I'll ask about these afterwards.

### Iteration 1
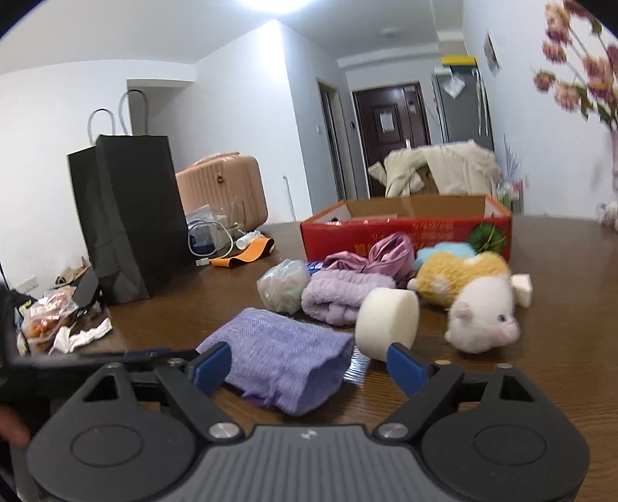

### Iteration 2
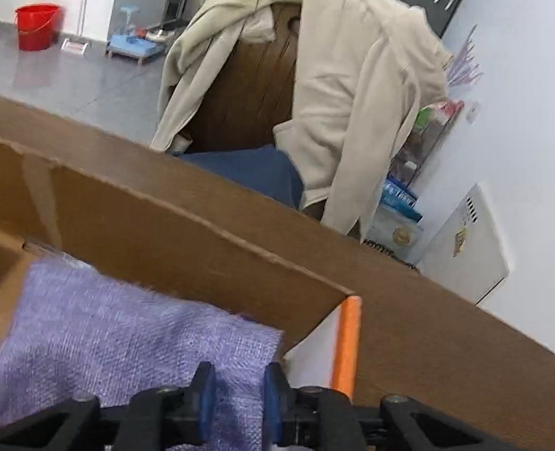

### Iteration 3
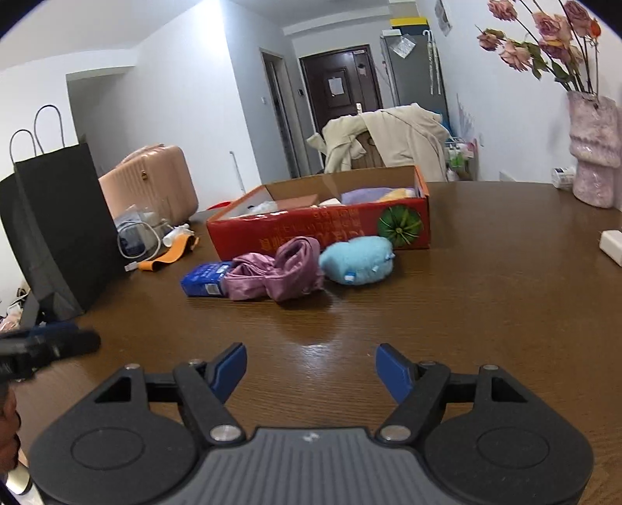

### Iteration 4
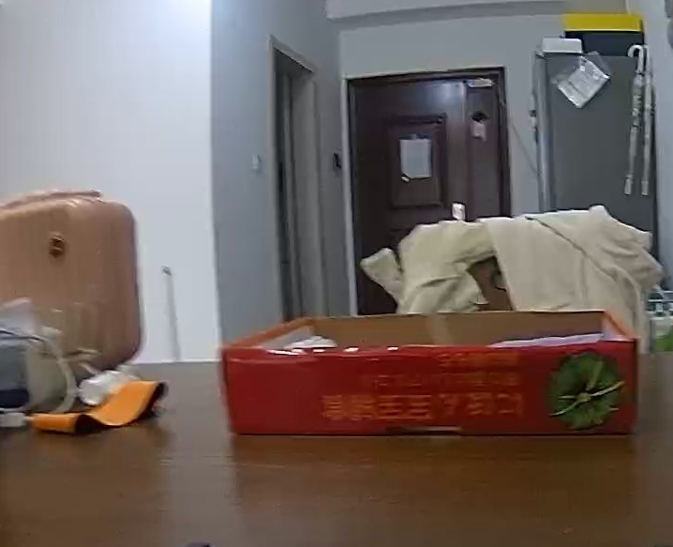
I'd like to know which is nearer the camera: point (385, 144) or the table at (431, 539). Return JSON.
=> {"value": "table at (431, 539)"}
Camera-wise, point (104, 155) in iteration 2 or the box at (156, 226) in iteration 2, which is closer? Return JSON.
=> {"value": "box at (156, 226) in iteration 2"}
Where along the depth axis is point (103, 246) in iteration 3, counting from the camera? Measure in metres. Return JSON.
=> {"value_m": 0.521}
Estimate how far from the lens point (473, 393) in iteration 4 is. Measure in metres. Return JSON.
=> {"value_m": 0.507}
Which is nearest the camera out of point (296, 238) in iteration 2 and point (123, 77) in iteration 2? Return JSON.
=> {"value": "point (296, 238) in iteration 2"}
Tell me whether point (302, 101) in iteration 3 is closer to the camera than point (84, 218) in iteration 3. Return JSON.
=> {"value": false}
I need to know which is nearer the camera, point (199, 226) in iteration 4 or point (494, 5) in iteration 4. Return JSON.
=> {"value": "point (199, 226) in iteration 4"}
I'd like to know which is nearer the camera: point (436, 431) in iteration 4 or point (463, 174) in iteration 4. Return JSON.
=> {"value": "point (436, 431) in iteration 4"}
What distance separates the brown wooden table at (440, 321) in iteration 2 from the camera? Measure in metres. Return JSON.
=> {"value_m": 0.307}
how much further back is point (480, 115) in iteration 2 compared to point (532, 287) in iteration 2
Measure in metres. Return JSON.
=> {"value_m": 0.596}
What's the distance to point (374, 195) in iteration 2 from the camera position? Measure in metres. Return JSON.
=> {"value_m": 0.826}
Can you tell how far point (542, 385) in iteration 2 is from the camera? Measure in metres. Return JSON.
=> {"value_m": 0.301}
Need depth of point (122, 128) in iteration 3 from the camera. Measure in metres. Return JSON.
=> {"value_m": 2.815}
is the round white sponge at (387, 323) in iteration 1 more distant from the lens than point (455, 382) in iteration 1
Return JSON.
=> {"value": true}
